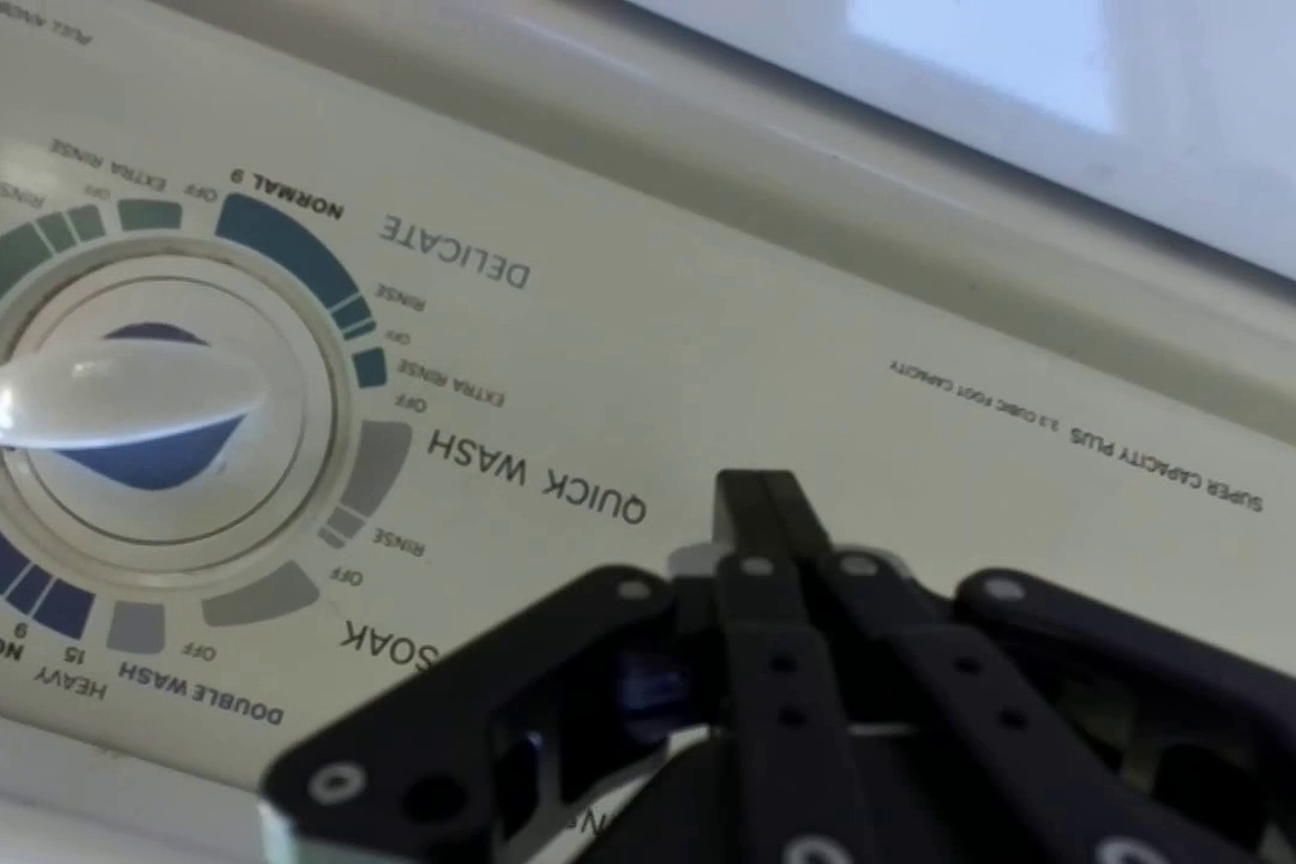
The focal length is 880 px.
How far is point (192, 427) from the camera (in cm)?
14.9
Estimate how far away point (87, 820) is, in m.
0.16
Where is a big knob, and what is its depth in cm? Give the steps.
Location: (160, 408)
Opposite edges: (113, 339), (120, 445)
Apparent span = sqrt((120 - 113)^2 + (445 - 339)^2) = 106 px
Physical span ≈ 1.8 cm
Distance from the camera = focal length * physical span / apparent span = 880 * 1.8 / 106 = 14.9 cm
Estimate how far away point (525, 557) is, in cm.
18.3
